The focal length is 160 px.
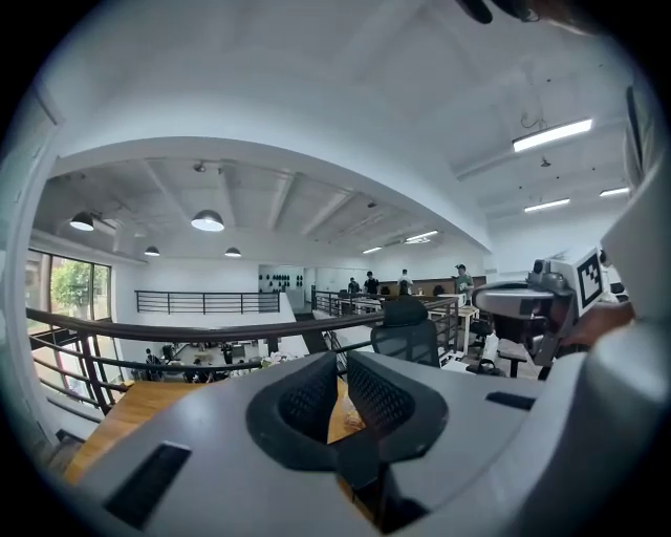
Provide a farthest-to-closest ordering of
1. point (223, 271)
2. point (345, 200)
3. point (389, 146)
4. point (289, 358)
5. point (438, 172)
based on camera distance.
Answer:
point (223, 271), point (345, 200), point (438, 172), point (389, 146), point (289, 358)

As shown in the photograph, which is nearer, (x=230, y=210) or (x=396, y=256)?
(x=230, y=210)

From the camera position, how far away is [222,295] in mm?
4843

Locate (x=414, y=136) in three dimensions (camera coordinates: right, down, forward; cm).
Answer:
(116.3, -199.9, 181.0)

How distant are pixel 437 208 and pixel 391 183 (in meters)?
0.906

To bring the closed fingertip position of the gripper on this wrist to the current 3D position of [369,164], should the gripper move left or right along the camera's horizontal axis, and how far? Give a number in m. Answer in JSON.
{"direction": "right", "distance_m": 0.290}

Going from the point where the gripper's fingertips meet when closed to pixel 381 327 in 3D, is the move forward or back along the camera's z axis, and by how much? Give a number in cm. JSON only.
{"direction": "forward", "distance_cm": 77.8}

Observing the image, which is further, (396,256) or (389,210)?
(396,256)

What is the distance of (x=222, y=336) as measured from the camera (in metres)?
0.688

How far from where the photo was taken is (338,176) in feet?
3.986

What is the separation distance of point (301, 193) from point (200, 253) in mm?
3900

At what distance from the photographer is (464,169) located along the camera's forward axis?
2180 millimetres

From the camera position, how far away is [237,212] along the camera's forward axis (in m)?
4.214

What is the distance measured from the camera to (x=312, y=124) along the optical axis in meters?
1.042

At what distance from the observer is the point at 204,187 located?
2726mm

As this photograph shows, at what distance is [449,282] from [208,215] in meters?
6.205

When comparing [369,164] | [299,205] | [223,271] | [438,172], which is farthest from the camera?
[223,271]

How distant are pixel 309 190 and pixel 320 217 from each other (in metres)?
1.192

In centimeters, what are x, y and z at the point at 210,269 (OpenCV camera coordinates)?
(-440.0, -3.5, 463.8)

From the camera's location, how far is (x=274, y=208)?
4.280 meters

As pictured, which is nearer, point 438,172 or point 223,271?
point 438,172

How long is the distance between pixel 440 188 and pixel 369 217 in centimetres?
261.3

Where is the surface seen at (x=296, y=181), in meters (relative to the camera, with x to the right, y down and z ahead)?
(-0.926, -2.004, 3.264)

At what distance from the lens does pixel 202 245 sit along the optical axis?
430.9 cm

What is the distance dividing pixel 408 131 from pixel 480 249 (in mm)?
3217

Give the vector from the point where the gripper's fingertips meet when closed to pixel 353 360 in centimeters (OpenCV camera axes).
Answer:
(0.3, 0.4, -1.8)

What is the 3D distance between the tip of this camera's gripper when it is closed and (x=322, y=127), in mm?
1615
